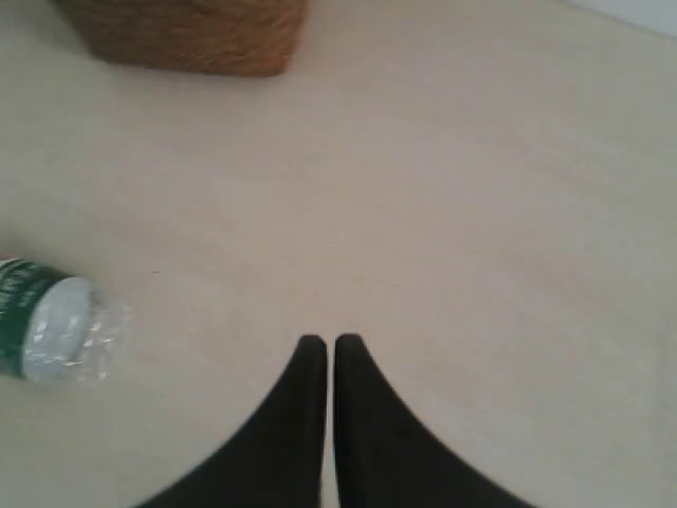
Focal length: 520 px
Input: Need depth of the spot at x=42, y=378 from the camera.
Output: 11.2 inches
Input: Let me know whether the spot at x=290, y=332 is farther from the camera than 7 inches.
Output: yes
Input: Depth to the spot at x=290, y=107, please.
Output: 15.6 inches
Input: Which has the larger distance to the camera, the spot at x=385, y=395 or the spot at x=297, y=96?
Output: the spot at x=297, y=96
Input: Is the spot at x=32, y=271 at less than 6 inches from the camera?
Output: no
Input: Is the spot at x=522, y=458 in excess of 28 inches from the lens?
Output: no
